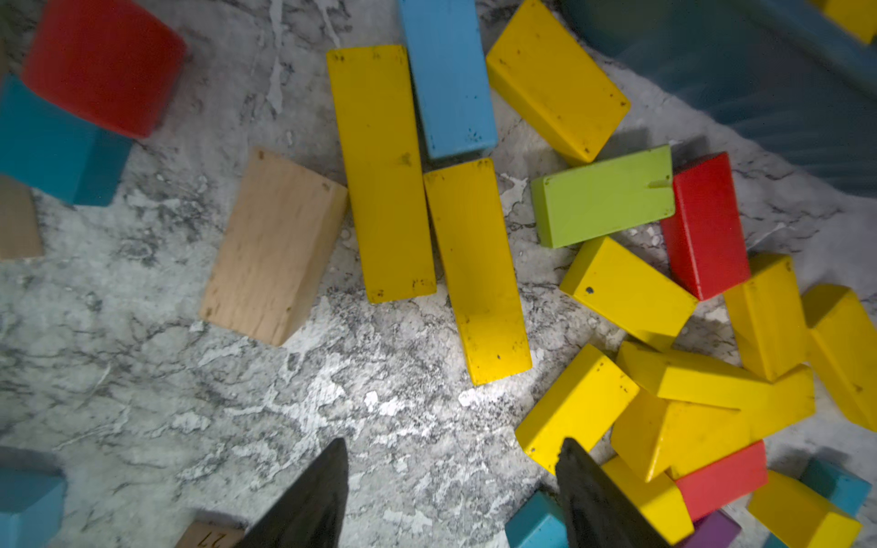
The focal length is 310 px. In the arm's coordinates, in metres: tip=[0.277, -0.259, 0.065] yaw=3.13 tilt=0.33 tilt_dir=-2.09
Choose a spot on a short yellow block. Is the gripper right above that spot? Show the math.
Short yellow block: pixel (610, 280)
Spot straight below the gripper: (429, 368)
Error right in the image ~ 0.080 m
Error up in the image ~ 0.041 m
Image right, in the arm's axes = (cos(yaw), sin(yaw)) = (cos(3.13), sin(3.13)) = (-1.000, 0.012)
Image up, in the arm's axes = (-sin(yaw), cos(yaw)) = (-0.012, -1.000)
Move = error right * image right + error up * image up = 0.080 * (-1.000, 0.012) + 0.041 * (-0.012, -1.000) = (-0.080, -0.040) m
New position = tip + move = (0.277, -0.259) + (-0.080, -0.040) = (0.197, -0.299) m
Distance to move = sqrt((-0.080)**2 + (-0.040)**2) = 0.089 m
Lined up (within 0.02 m)? 0.089 >= 0.02, so no
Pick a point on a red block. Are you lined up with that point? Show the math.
Red block: pixel (705, 231)
Spot straight below the gripper: (429, 368)
Error right in the image ~ 0.123 m
Error up in the image ~ 0.061 m
Image right, in the arm's axes = (cos(yaw), sin(yaw)) = (cos(3.13), sin(3.13)) = (-1.000, 0.012)
Image up, in the arm's axes = (-sin(yaw), cos(yaw)) = (-0.012, -1.000)
Move = error right * image right + error up * image up = 0.123 * (-1.000, 0.012) + 0.061 * (-0.012, -1.000) = (-0.124, -0.060) m
New position = tip + move = (0.277, -0.259) + (-0.124, -0.060) = (0.153, -0.319) m
Distance to move = sqrt((-0.124)**2 + (-0.060)**2) = 0.138 m
Lined up (within 0.02 m)? 0.138 >= 0.02, so no
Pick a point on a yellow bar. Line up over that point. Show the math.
Yellow bar: pixel (370, 76)
Spot straight below the gripper: (429, 368)
Error right in the image ~ -0.022 m
Error up in the image ~ 0.115 m
Image right, in the arm's axes = (cos(yaw), sin(yaw)) = (cos(3.13), sin(3.13)) = (-1.000, 0.012)
Image up, in the arm's axes = (-sin(yaw), cos(yaw)) = (-0.012, -1.000)
Move = error right * image right + error up * image up = -0.022 * (-1.000, 0.012) + 0.115 * (-0.012, -1.000) = (0.021, -0.115) m
New position = tip + move = (0.277, -0.259) + (0.021, -0.115) = (0.298, -0.374) m
Distance to move = sqrt(0.021**2 + (-0.115)**2) = 0.117 m
Lined up already (within 0.02 m)? 0.117 >= 0.02, so no
